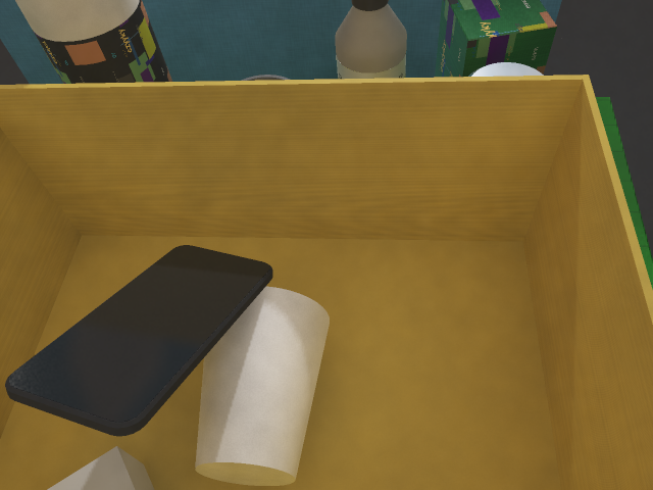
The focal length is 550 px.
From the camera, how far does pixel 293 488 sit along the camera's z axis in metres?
0.37

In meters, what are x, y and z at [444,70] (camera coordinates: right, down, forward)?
(0.107, -0.158, 0.502)

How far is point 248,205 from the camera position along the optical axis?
17.76 inches

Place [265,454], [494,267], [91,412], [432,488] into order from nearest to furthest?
[91,412] < [265,454] < [432,488] < [494,267]

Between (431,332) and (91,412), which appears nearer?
(91,412)

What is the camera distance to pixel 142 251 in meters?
0.49

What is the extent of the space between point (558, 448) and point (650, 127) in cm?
127.4

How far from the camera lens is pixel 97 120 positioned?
38.5cm

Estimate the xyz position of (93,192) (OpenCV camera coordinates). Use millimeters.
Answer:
(-191, -43, 452)

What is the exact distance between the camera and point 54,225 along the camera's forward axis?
464 mm

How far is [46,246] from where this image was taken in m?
0.45

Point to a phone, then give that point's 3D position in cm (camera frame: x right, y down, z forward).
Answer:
[141, 341], at (-9.8, 5.1, 29.1)

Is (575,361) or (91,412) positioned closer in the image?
(91,412)

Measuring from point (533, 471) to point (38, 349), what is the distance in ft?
1.25

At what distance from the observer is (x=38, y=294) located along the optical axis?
1.457 feet

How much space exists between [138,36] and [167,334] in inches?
10.64

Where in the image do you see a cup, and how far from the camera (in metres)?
[261, 390], 0.327 metres

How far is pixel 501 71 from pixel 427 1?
18.28 inches

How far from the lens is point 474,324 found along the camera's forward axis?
1.391 ft
